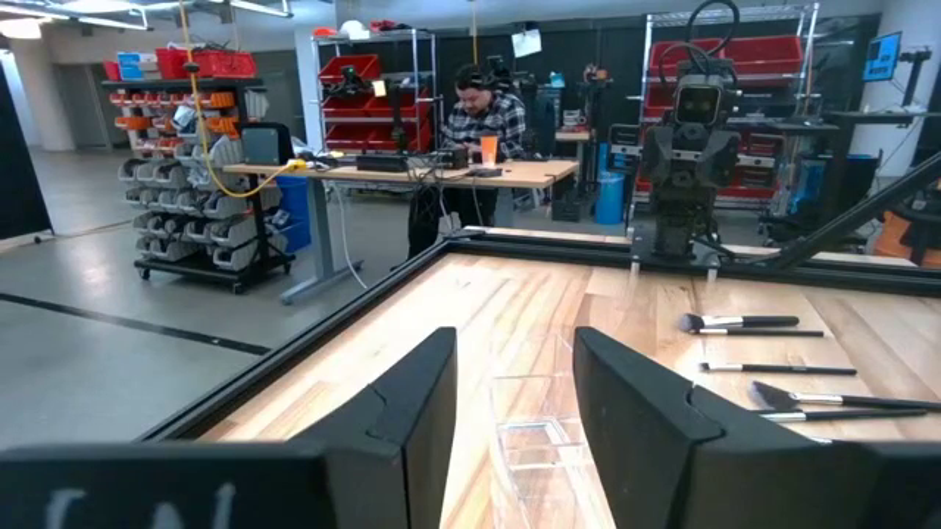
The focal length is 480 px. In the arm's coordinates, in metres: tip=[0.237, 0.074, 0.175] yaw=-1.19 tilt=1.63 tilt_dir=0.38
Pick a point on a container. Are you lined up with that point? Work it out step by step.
Container: pixel (537, 441)
Spot straight below the gripper: below the image
Error right in the image ~ 0.037 m
Error up in the image ~ 0.214 m
Image right, in the arm's axes = (cos(yaw), sin(yaw)) = (cos(-1.19), sin(-1.19)) = (0.372, -0.928)
Image up, in the arm's axes = (-sin(yaw), cos(yaw)) = (0.928, 0.372)
Move = error right * image right + error up * image up = 0.037 * (0.372, -0.928) + 0.214 * (0.928, 0.372) = (0.212, 0.045) m
New position = tip + move = (0.237, 0.074) + (0.212, 0.045) = (0.449, 0.119) m
Distance to move = sqrt(0.212**2 + 0.045**2) = 0.217 m
Lined up (within 0.02 m)? 0.217 >= 0.02, so no
